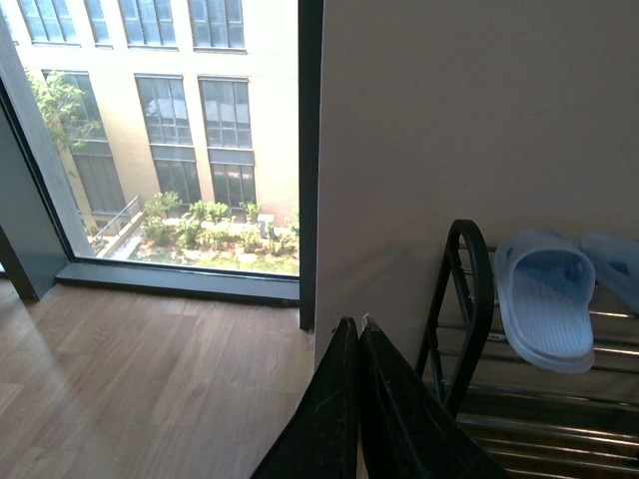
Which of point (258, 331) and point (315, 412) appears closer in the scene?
point (315, 412)

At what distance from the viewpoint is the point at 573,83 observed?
17.20 inches

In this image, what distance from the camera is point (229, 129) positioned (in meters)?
0.93

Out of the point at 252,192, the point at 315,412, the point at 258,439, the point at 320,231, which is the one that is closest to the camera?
the point at 315,412

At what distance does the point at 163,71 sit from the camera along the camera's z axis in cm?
87.0

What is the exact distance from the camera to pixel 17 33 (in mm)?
879

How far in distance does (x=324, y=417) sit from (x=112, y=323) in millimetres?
1184

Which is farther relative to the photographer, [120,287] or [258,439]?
[120,287]

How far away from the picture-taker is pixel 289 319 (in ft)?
3.65

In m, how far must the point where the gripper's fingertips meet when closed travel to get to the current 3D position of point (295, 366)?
0.91

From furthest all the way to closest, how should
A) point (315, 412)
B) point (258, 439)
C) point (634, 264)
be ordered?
point (258, 439)
point (634, 264)
point (315, 412)

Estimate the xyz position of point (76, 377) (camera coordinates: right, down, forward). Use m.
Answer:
(-0.577, 0.316, 0.940)

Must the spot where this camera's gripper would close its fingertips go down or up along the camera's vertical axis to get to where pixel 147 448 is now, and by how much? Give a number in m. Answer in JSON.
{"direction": "down", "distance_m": 0.390}

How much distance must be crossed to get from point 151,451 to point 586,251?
841mm

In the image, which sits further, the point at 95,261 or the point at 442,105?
the point at 95,261

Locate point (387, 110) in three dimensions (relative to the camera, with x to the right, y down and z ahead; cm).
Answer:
(8.2, -16.1, 47.6)

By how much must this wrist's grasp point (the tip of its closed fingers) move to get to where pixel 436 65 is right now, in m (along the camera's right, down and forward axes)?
(0.123, -0.222, 0.341)

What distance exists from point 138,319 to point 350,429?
1163 mm

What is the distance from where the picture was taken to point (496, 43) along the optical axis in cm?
42.4

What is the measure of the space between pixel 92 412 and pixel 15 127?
73.2 centimetres

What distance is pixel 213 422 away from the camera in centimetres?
84.2

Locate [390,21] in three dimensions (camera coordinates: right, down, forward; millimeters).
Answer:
(77, -240, 424)

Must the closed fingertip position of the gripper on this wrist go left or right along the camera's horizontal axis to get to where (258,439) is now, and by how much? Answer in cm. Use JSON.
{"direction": "left", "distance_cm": 13.4}

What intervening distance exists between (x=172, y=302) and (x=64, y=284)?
14.51 inches

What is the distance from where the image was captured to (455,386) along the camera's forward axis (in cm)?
46.0

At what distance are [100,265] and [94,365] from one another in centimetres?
40.0

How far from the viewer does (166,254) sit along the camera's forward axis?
47.76 inches
